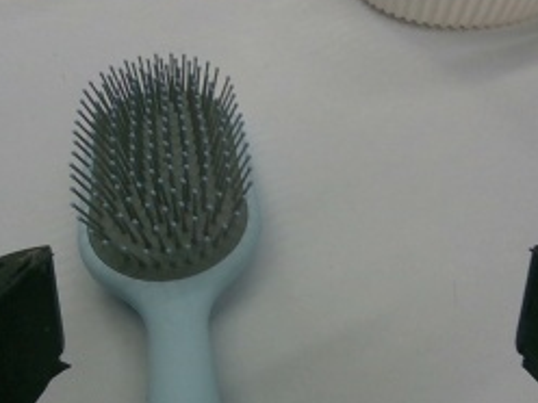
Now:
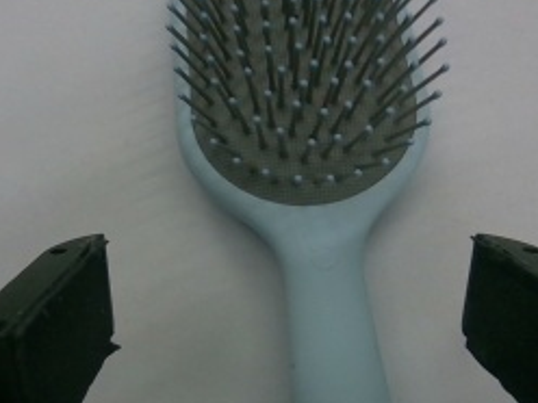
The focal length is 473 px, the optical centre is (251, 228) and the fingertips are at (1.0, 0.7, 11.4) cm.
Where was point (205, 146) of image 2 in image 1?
[95, 245]
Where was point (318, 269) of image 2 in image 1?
[172, 328]
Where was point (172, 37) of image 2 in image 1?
[73, 181]
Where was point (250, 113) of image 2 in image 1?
[126, 218]
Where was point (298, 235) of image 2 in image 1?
[158, 302]
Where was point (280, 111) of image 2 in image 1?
[145, 215]
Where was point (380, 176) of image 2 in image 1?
[221, 258]
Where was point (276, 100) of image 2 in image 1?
[141, 207]
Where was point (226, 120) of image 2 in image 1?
[110, 225]
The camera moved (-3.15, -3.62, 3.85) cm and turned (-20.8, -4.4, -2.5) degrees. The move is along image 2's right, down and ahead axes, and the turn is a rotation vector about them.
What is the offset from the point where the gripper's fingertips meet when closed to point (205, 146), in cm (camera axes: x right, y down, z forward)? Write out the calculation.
Same point in image 1: (95, 245)
Lens distortion: small
Without the rotation = (95, 245) rotated by (20.8, 4.4, 2.5) degrees = (130, 63)
Shift in y = 63 − 146 = -83 px
Pixels from centre = 63 − 228 = -165 px
Depth = (focal length × move down − pixels from centre × move ahead) ÷ shift = (473 × (-3.62) − (-165) × 3.85) ÷ (-83) = (-1712.26 − (-635.25)) ÷ (-83) = -1077.01 ÷ (-83) = 13.0 cm
Right of the camera = (x − centre x) × depth ÷ focal length = (205 − 251) × 13.0 ÷ 473 = -1.3 cm
Down from the camera = (y − centre y) × depth ÷ focal length = (146 − 228) × 13.0 ÷ 473 = -2.3 cm
From the fingertips = (right, down, depth) − fingertips = (-1.3, -2.3, 13.0) − (1.0, 0.7, 11.4) = (-2.3, -3.0, 1.6) cm
Between the fingers? no
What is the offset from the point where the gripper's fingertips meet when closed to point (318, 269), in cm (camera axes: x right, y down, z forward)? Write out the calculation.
Same point in image 1: (172, 328)
Lens distortion: small
Without the rotation = (172, 328) rotated by (20.8, 4.4, 2.5) degrees = (209, 151)
Shift in y = 151 − 269 = -118 px
Pixels from centre = 151 − 228 = -77 px
Depth = (focal length × move down − pixels from centre × move ahead) ÷ shift = (473 × (-3.62) − (-77) × 3.85) ÷ (-118) = (-1712.26 − (-296.45)) ÷ (-118) = -1415.81 ÷ (-118) = 12.0 cm
Right of the camera = (x − centre x) × depth ÷ focal length = (318 − 251) × 12.0 ÷ 473 = 1.7 cm
Down from the camera = (y − centre y) × depth ÷ focal length = (269 − 228) × 12.0 ÷ 473 = 1.0 cm
From the fingertips = (right, down, depth) − fingertips = (1.7, 1.0, 12.0) − (1.0, 0.7, 11.4) = (0.7, 0.3, 0.6) cm
Between the fingers? yes
